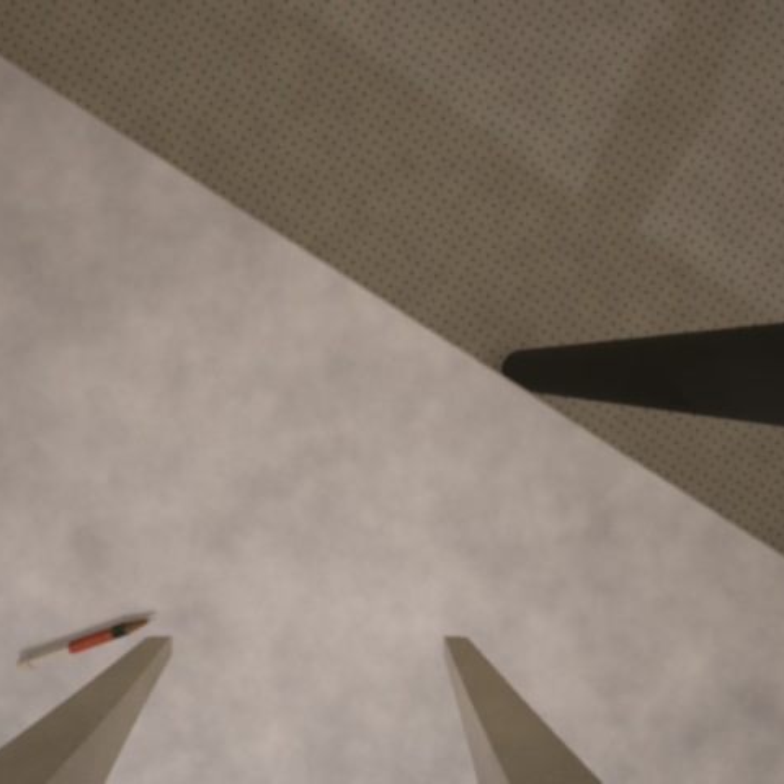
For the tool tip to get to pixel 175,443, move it 0.11m left, 0.01m up and 0.24m forward.
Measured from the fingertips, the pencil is 0.32m away.
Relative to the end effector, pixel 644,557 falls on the right.
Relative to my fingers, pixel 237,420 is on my left.
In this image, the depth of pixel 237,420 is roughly 0.37m.
